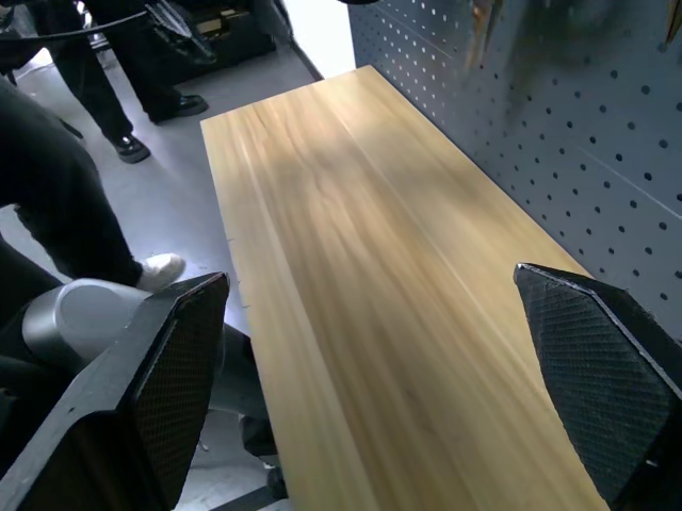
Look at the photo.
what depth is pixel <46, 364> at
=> 34.0 cm
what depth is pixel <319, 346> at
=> 35.2 cm
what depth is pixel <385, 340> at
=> 34.5 cm
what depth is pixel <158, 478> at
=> 6.5 cm
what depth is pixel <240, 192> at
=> 51.2 cm
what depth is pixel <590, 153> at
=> 31.6 cm
